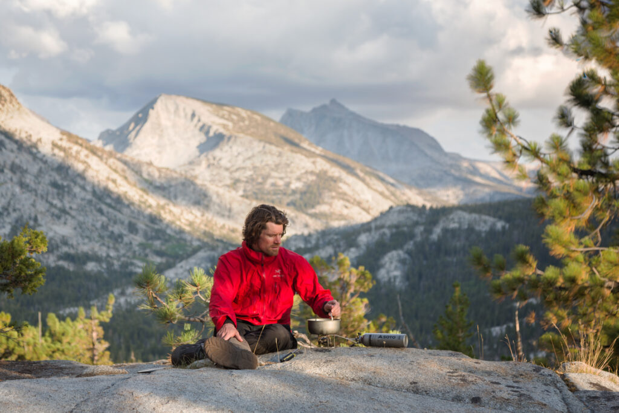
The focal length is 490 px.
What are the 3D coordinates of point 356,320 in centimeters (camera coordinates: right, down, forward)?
(167, 401, 1708)

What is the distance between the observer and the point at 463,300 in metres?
27.6

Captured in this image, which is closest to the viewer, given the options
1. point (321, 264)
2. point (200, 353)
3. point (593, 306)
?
point (200, 353)

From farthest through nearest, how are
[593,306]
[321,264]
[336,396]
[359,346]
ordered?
[321,264], [593,306], [359,346], [336,396]

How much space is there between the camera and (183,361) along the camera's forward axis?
6.73 metres

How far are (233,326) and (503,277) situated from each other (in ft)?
26.3

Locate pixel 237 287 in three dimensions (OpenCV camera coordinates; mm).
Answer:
(-1001, 1123, 6738)

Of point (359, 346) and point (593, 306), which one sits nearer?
point (359, 346)

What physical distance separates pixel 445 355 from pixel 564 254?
508 centimetres

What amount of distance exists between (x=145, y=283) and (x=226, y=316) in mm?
4700

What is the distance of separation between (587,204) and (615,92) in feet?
8.92

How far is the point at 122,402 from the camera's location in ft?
14.5

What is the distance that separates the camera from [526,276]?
1155 centimetres

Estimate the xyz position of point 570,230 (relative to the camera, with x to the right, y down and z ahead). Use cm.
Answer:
(604, 56, 1126)

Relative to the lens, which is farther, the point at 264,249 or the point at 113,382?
the point at 264,249

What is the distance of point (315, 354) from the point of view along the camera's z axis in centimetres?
688

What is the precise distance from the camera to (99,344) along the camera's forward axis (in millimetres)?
35719

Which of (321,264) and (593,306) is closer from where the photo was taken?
(593,306)

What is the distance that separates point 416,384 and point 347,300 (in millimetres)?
12551

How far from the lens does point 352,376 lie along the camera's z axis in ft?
19.6

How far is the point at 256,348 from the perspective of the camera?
22.7 ft

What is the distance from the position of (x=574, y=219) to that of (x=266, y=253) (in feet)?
25.4

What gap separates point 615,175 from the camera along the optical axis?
11109mm
